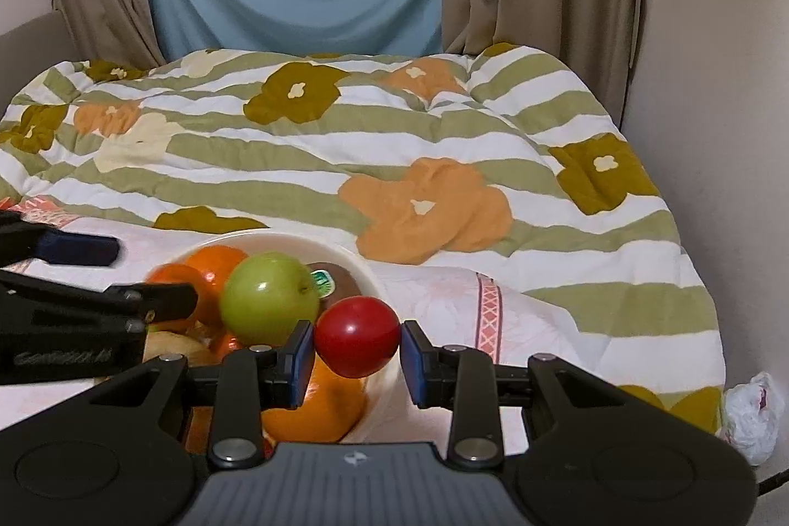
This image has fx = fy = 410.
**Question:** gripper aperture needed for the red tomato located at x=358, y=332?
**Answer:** 3.0 cm.

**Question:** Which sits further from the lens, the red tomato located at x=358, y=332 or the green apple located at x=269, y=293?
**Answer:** The green apple.

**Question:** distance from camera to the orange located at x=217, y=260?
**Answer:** 26.2 cm.

